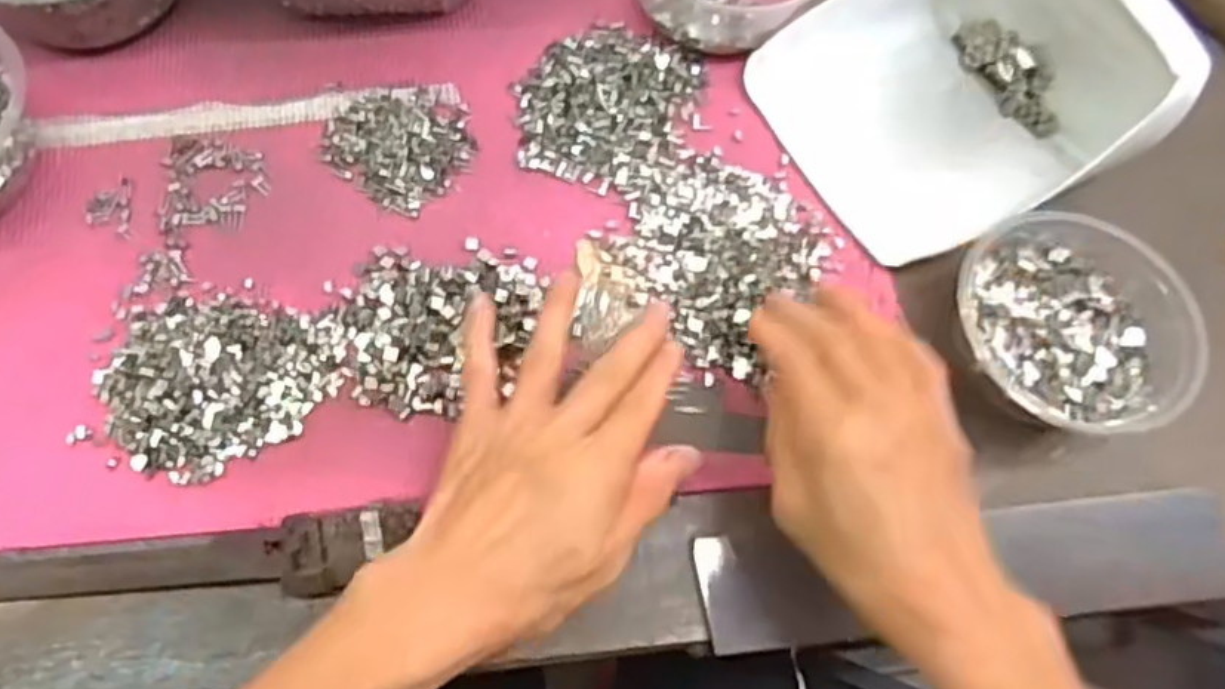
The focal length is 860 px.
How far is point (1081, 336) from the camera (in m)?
0.385
